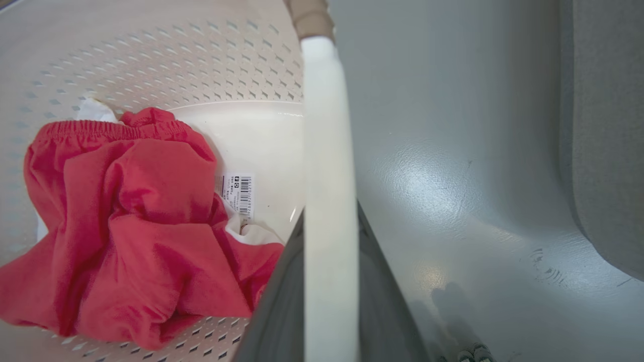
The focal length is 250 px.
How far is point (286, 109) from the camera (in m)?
0.22
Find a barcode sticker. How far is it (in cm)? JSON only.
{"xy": [239, 193], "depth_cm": 22.9}
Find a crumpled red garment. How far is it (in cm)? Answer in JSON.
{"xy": [130, 221], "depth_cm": 14.7}
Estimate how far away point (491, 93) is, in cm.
19.1
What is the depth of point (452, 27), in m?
0.20
